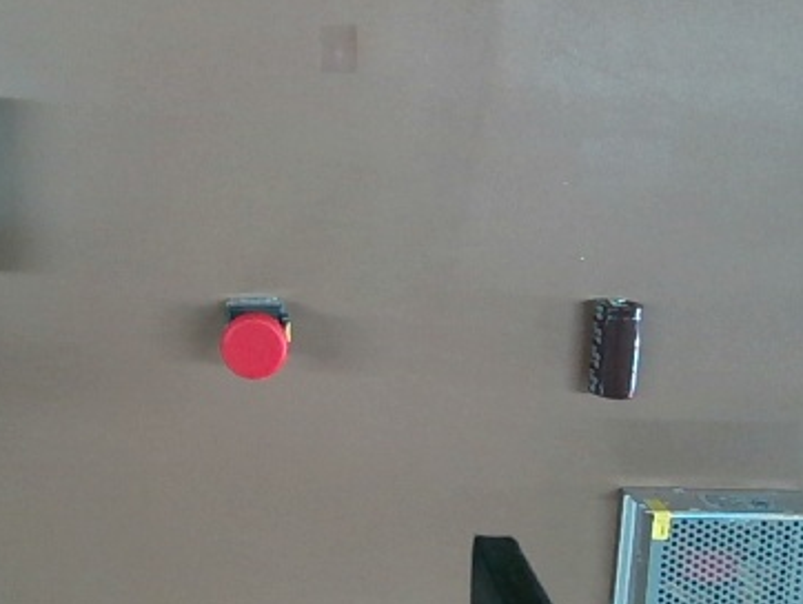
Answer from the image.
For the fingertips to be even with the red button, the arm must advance 0.33m.
